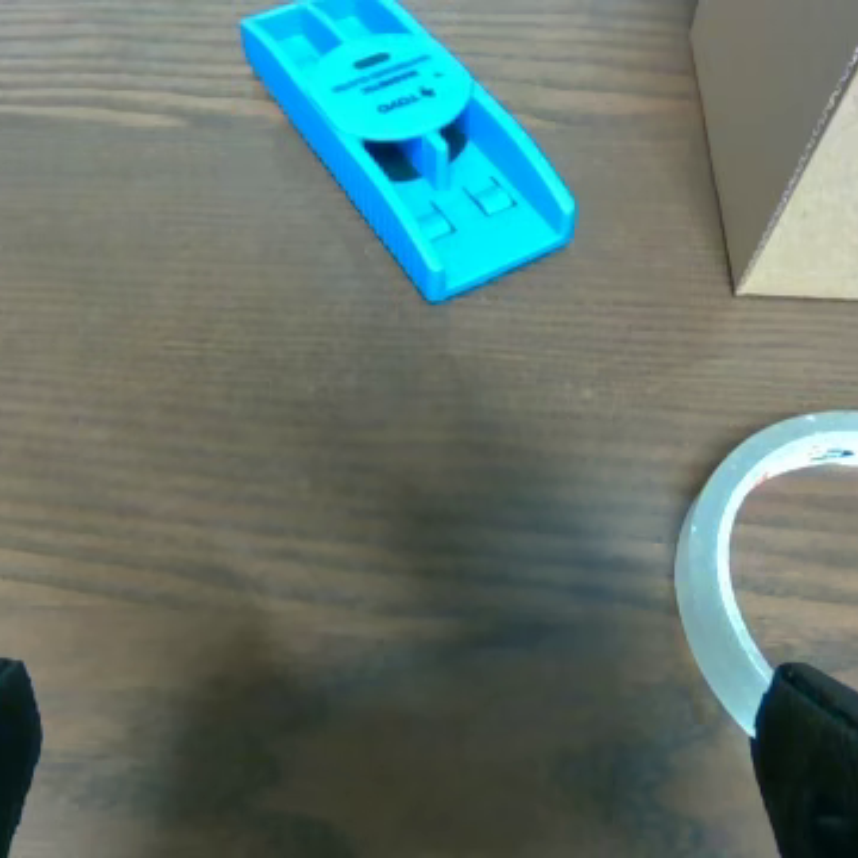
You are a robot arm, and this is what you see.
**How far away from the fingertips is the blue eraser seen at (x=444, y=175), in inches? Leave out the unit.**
7.4

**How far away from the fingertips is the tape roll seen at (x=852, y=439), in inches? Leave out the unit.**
6.3

